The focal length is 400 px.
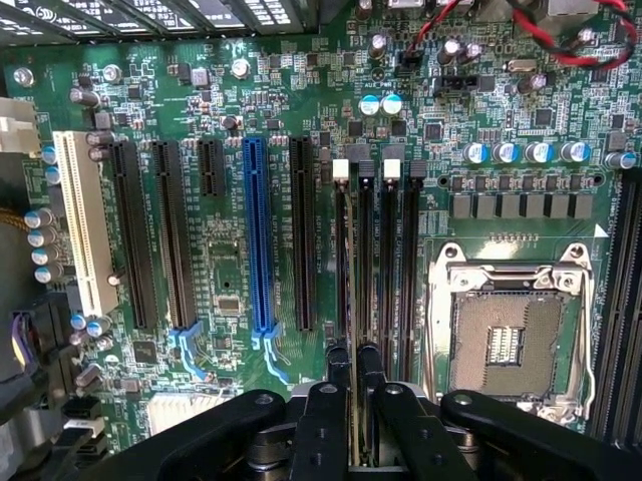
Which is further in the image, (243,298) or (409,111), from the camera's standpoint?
(243,298)

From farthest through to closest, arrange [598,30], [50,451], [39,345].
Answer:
[50,451] > [39,345] > [598,30]

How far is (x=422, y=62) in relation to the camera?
159 millimetres

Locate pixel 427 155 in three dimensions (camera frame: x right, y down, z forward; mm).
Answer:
(47, -39, 173)

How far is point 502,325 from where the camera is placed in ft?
0.613

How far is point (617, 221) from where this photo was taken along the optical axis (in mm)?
173

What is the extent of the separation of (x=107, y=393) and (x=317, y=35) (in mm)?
211

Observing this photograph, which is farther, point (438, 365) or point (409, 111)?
point (438, 365)

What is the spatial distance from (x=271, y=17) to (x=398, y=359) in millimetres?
160

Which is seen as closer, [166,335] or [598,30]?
[598,30]

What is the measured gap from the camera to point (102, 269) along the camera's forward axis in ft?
0.613

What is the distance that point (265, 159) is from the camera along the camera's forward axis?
0.576 ft

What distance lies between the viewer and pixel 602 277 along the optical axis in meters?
0.180

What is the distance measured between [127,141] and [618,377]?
255 millimetres

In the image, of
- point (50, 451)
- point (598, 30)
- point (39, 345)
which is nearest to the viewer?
point (598, 30)

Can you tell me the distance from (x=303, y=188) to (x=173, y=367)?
0.391 ft

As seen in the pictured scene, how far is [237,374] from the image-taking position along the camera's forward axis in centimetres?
20.6

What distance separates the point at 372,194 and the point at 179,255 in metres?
0.094

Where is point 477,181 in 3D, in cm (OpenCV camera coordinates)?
(6.9, -2.8, 17.3)

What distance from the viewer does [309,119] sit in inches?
6.83

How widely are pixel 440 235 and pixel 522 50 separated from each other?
8.3 cm

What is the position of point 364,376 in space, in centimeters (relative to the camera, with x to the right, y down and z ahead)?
(1.4, 4.2, 12.7)

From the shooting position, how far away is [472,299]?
18.5cm
